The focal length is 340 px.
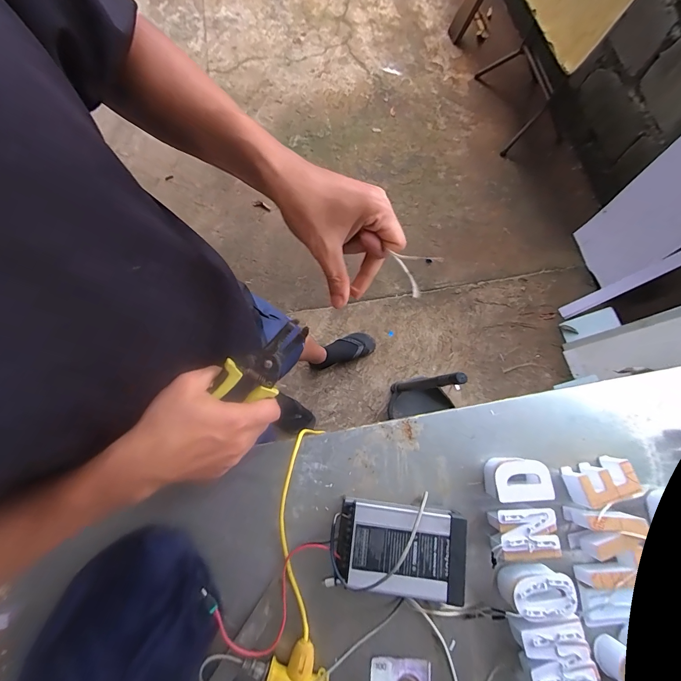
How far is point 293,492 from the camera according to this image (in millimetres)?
534

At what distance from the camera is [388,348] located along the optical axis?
136.8cm

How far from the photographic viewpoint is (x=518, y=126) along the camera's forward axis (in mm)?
1622

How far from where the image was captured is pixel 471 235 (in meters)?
1.549

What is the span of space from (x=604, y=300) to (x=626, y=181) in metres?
0.541

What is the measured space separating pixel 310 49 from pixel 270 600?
240.7 centimetres

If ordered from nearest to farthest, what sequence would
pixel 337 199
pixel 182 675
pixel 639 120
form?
pixel 337 199, pixel 182 675, pixel 639 120

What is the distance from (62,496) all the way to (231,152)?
31.0cm

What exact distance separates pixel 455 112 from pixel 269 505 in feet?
6.526

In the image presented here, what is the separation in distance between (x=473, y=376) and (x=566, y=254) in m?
0.726

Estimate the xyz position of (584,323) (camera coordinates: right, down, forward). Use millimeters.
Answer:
(997, -71, 1384)

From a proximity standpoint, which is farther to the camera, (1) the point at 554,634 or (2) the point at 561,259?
(2) the point at 561,259

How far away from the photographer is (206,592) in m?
0.489

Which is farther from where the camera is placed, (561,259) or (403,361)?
(561,259)

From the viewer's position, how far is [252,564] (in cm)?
50.3

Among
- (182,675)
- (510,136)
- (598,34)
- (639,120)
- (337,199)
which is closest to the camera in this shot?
(337,199)

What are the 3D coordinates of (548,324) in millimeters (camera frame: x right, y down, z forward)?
(879, -70, 1431)

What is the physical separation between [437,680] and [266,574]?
27.9cm

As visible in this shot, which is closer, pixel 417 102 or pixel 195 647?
pixel 195 647

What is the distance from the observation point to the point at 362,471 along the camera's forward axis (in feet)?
1.774

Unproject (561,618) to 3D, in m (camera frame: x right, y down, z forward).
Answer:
(0.301, 0.379, 0.462)

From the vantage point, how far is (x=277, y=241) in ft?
5.144

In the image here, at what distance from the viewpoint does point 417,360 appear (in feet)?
4.559
